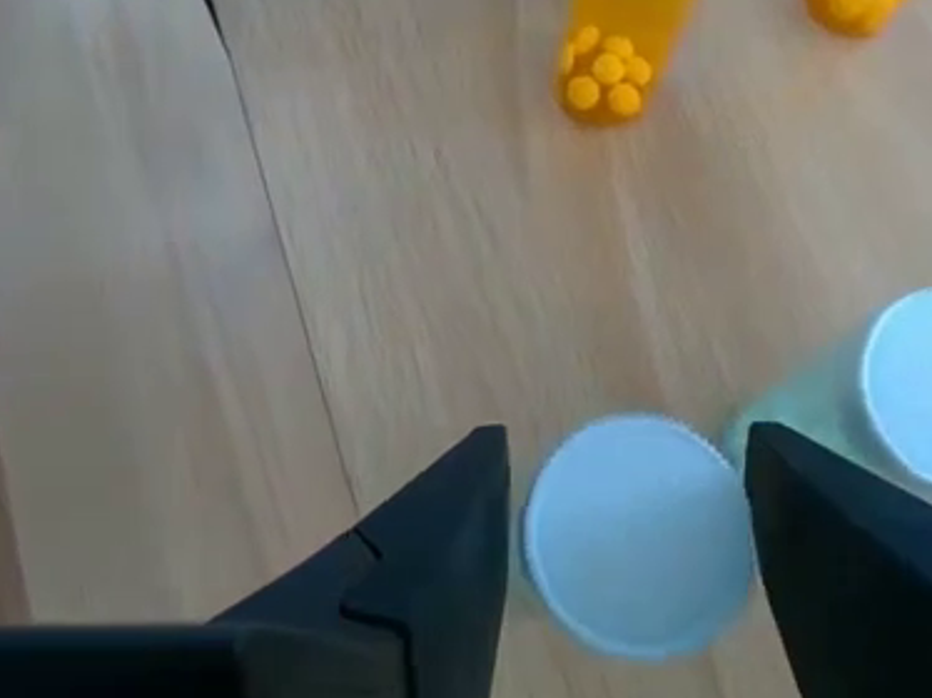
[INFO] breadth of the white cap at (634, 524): 3cm
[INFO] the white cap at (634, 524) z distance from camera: 9cm
